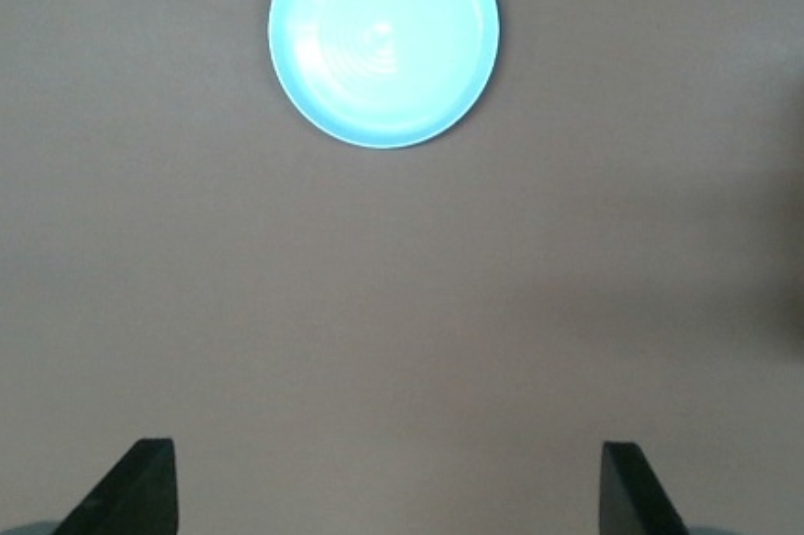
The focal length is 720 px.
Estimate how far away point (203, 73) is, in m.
0.61
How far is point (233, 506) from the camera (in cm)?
65.9
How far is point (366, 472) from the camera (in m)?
0.65
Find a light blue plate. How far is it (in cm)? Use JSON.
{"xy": [383, 8], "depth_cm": 58.4}
